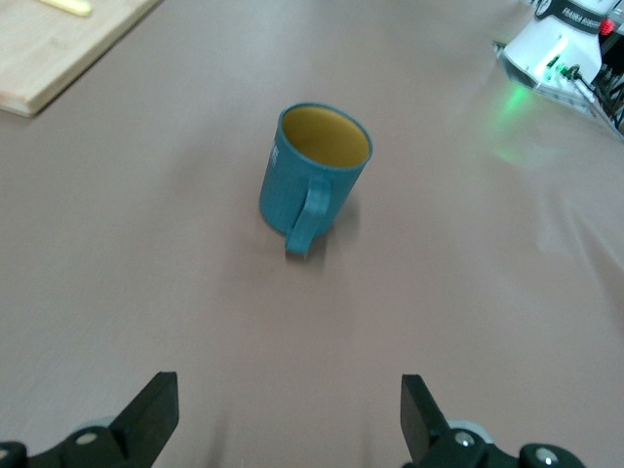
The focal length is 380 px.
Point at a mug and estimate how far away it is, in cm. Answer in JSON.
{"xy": [312, 180], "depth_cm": 28.7}
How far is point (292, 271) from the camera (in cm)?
33.0
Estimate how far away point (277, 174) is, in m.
0.309
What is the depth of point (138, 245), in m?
0.299
